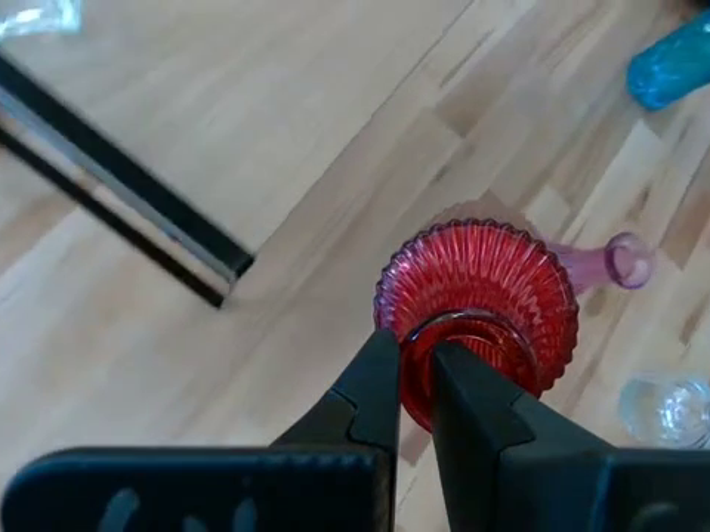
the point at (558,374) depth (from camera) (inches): 5.1
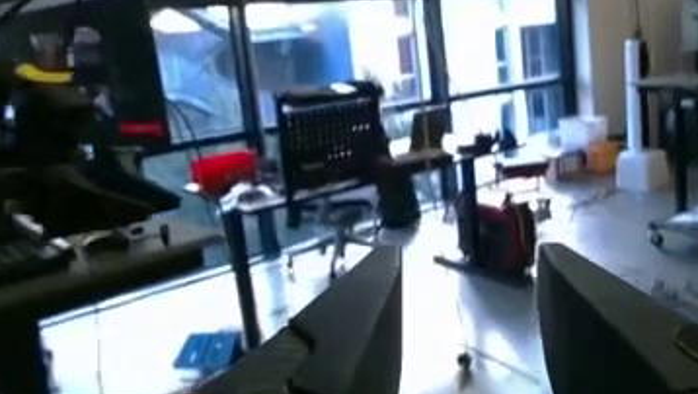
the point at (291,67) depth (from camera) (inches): 164.2
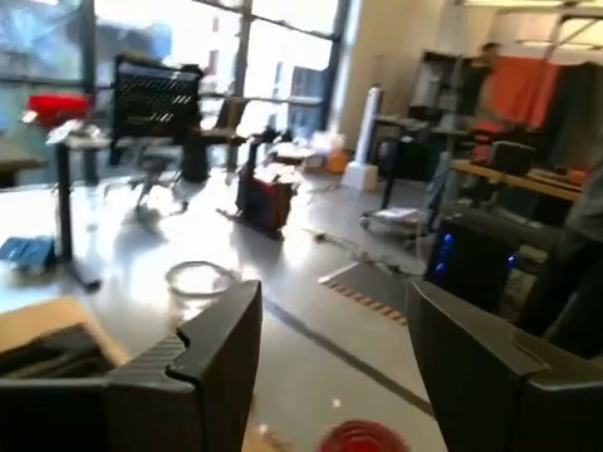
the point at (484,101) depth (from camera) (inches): 124.7
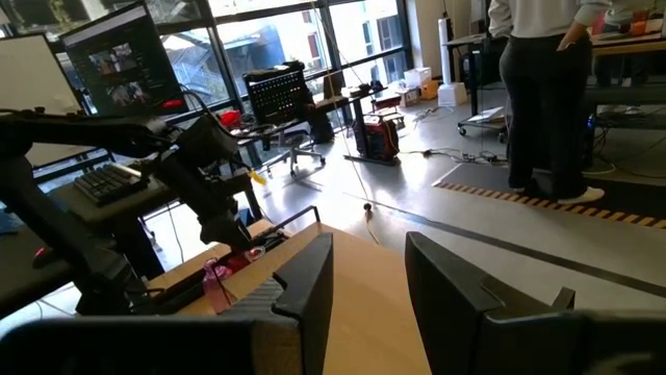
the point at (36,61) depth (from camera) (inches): 96.5
